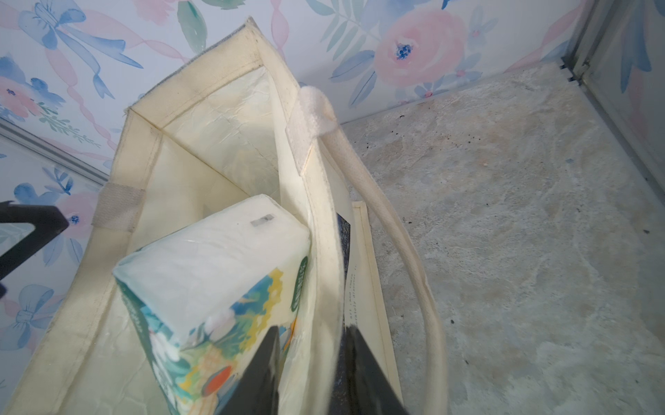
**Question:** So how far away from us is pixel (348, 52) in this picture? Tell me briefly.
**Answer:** The camera is separated from pixel (348, 52) by 41.1 cm.

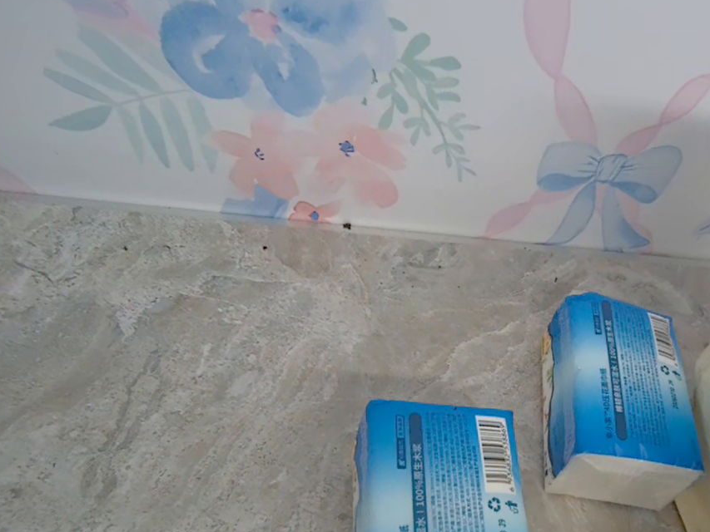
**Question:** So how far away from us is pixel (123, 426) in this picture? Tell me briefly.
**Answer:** The camera is separated from pixel (123, 426) by 37.3 cm.

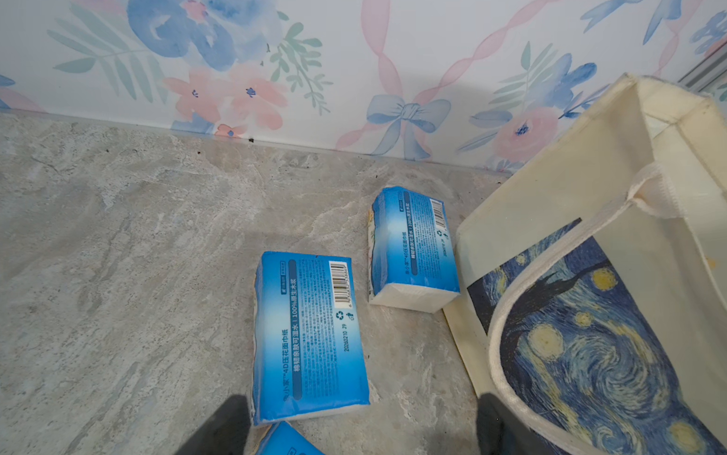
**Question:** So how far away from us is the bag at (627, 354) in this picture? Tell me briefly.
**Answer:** The camera is separated from the bag at (627, 354) by 24.7 cm.

